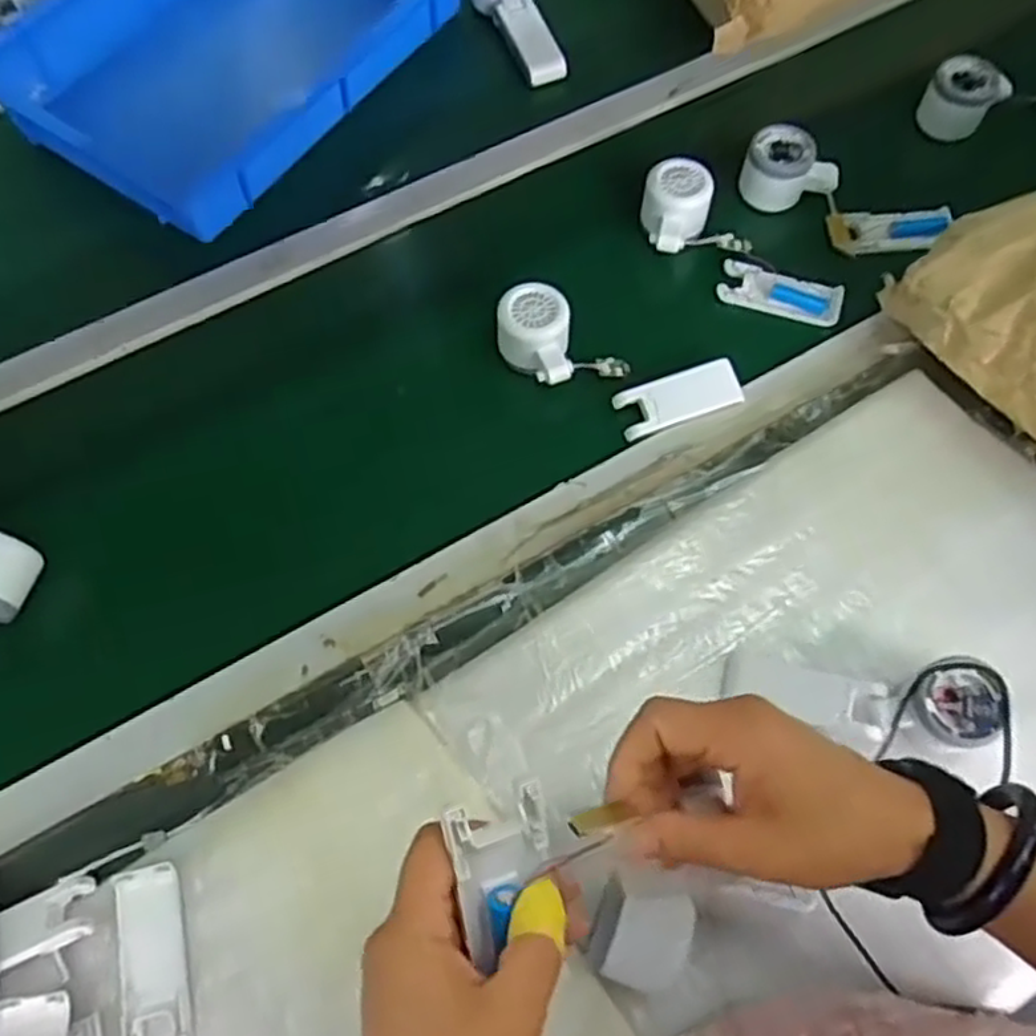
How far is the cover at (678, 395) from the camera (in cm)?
69.1
